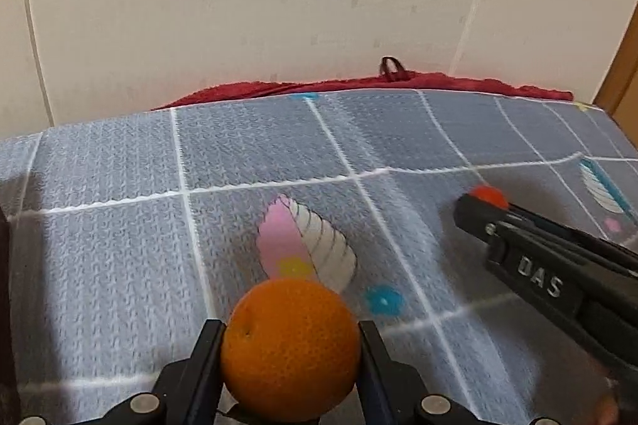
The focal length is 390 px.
Tell me the distance from the viewpoint to the red towel seen at 400,78. (in cm)
=> 33.8
How wide should I open the fingers to get around the orange seen at 292,338 in cm?
=> 3.8
depth from camera for the orange seen at 292,338
(in cm)
=> 9.5
